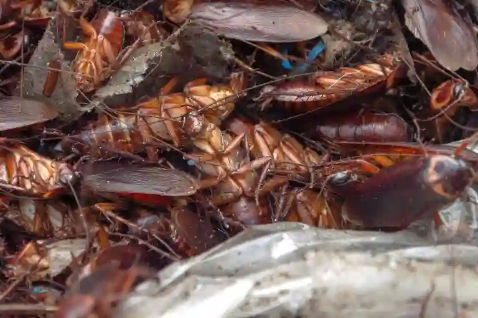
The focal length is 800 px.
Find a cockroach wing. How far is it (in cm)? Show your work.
Location: (138, 179)
Endpoints: (83, 174), (198, 186)
Apparent size = sqrt((198 - 83)^2 + (186 - 174)^2) = 116 px
True size ≈ 2.1 cm
Distance from the camera = focal length * true size / apparent size = 800 * 2.1 / 116 = 14.5 cm
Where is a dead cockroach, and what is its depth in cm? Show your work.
Location: (158, 120)
Endpoints: (60, 148), (240, 89)
Apparent size = sqrt((240 - 60)^2 + (148 - 89)^2) = 189 px
True size ≈ 3.7 cm
Distance from the camera = focal length * true size / apparent size = 800 * 3.7 / 189 = 15.7 cm
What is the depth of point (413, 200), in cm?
13.2
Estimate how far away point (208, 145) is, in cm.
15.5
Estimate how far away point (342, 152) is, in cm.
15.3
